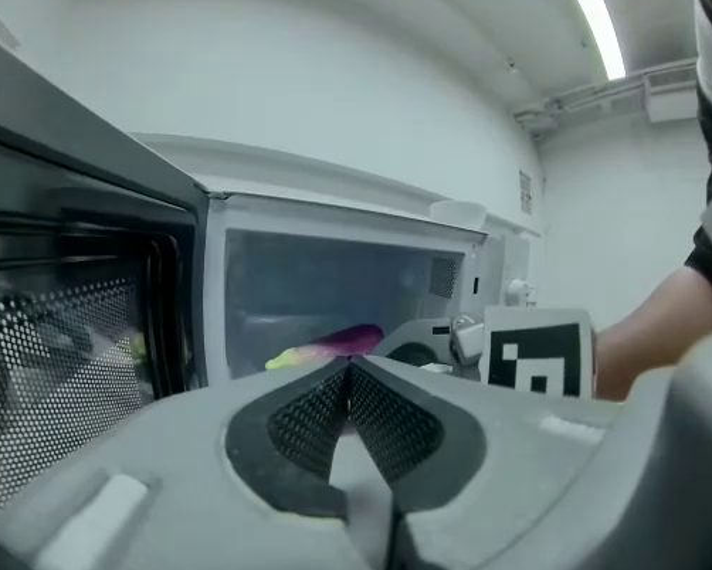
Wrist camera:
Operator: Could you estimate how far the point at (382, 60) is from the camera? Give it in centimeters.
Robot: roughly 111.2cm
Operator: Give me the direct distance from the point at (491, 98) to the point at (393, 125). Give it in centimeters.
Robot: roughly 183.5cm
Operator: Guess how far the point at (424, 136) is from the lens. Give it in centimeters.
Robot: roughly 139.0cm
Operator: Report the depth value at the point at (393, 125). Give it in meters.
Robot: roughly 1.258m
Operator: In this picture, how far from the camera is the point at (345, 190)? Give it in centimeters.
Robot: roughly 132.7cm
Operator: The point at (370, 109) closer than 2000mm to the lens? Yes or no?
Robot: yes
